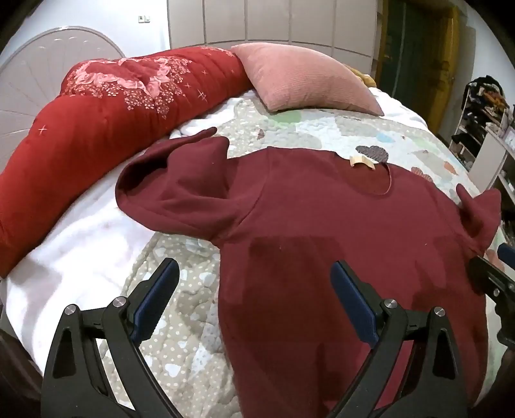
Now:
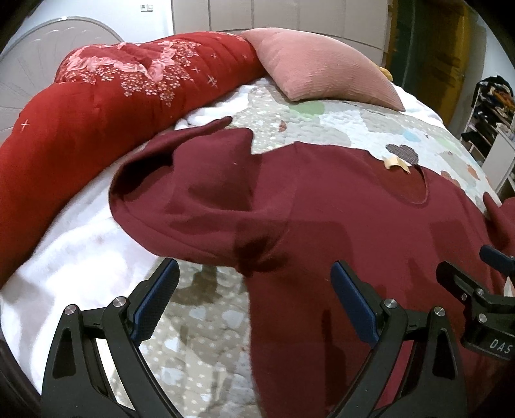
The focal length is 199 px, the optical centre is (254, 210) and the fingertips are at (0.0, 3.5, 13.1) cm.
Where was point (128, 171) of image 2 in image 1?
[130, 172]
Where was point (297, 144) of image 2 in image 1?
[269, 149]
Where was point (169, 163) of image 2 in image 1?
[164, 166]
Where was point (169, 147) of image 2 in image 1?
[164, 153]
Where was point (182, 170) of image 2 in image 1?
[173, 168]
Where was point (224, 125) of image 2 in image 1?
[209, 135]
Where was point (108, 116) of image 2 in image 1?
[114, 126]
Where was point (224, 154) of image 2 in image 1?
[205, 157]
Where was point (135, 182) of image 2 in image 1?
[137, 181]
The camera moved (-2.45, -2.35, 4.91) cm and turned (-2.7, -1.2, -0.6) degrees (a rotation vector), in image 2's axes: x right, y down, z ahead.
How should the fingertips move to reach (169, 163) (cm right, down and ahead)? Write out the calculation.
Match in image 1: (164, 166)
Lens distortion: small
Corrected for the turn = (164, 166) rotated by (2.7, 1.2, 0.6) degrees = (168, 156)
Shift in y = 156 - 163 = -7 px, too small to triangulate
Estimated depth ≈ 22.1 cm
Right of the camera ≈ -10.4 cm
Down from the camera ≈ -5.7 cm
Offset = (right, down, depth) - fingertips = (-10.4, -5.7, 22.1) - (0.0, 3.5, 13.1) = (-10.4, -9.2, 9.0) cm
Would the fingertips close on that exact spot? no
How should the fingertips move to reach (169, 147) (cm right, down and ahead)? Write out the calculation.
Match in image 1: (164, 153)
Lens distortion: too large to triangulate
Estimated depth ≈ 20.8 cm
Right of the camera ≈ -10.0 cm
Down from the camera ≈ -7.4 cm
Offset = (right, down, depth) - fingertips = (-10.0, -7.4, 20.8) - (0.0, 3.5, 13.1) = (-10.0, -10.9, 7.7) cm
Would the fingertips close on that exact spot? no
